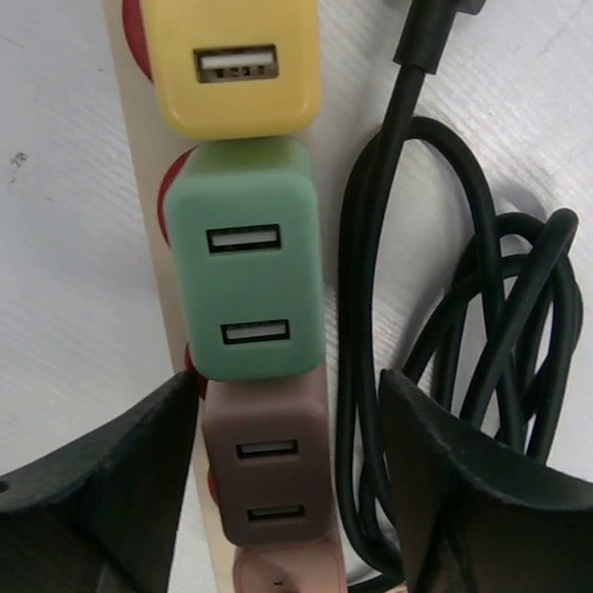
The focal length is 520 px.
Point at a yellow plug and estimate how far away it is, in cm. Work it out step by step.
Pixel: (233, 41)
Edges: (150, 56), (318, 45)
Size in pixels = √((318 − 150)² + (56 − 45)²) = 168 px
Real size ≈ 2.5 cm
Distance = focal length × real size ÷ size in pixels = 520 × 2.5 ÷ 168 = 7.7 cm
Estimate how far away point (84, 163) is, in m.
0.156
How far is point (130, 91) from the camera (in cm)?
14.4
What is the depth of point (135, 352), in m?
0.181
